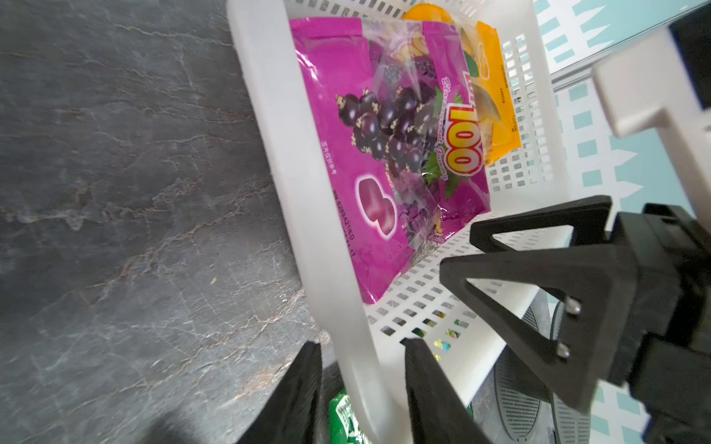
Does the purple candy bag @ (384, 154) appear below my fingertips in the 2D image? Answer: No.
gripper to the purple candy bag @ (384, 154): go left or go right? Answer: Right.
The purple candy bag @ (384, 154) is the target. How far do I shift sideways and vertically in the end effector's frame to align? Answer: 0.016 m right; 0.048 m up.
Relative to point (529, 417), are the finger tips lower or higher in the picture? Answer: Higher.
